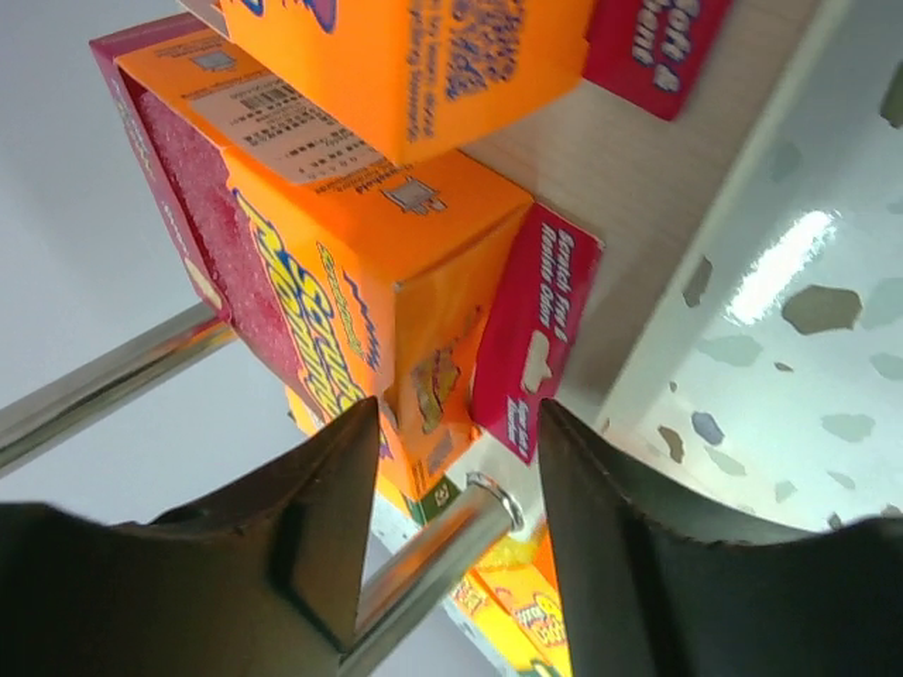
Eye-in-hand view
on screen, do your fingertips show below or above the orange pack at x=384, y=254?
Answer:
In the 2D image, the fingertips are below the orange pack at x=384, y=254.
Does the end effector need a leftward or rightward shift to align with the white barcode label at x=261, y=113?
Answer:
Left.
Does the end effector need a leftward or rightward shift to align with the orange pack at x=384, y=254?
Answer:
Left.
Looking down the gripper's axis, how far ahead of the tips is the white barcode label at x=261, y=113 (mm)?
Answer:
About 45 mm, forward only.
